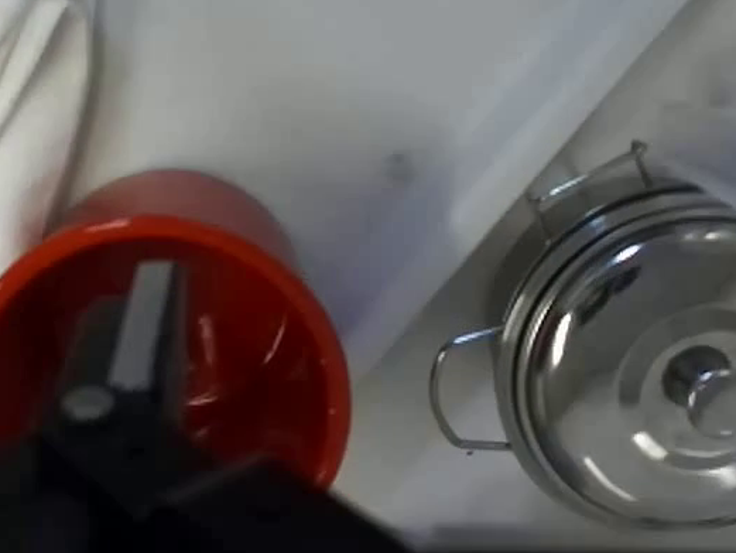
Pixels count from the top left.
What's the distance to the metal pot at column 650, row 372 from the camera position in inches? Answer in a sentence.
That's 11.4 in.
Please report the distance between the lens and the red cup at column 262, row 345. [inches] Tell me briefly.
Around 11.9 in.
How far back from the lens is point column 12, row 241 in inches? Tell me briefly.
Maybe 11.1 in.
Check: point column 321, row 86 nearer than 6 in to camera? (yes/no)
No
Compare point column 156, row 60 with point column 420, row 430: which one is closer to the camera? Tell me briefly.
Point column 156, row 60.
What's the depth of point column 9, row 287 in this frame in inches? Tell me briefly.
Maybe 8.9 in.
